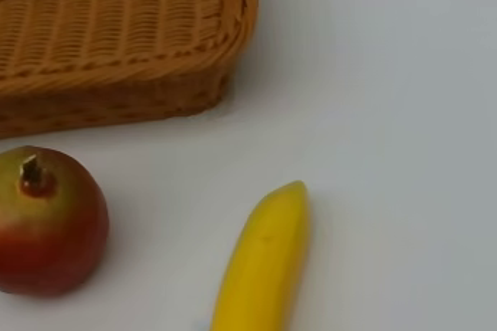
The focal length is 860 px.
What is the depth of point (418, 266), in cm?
44.3
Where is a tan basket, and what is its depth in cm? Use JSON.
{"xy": [101, 10], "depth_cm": 62.1}
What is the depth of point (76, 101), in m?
0.506
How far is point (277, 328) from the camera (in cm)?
41.2
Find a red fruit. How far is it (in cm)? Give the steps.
Location: (30, 219)
Opposite edges: (31, 147), (31, 295)
Span in pixels = 295 - 147 = 148 px
Real span ≈ 7.3 cm
Depth = focal length × real span / span in pixels = 860 × 7.3 / 148 = 42.4 cm
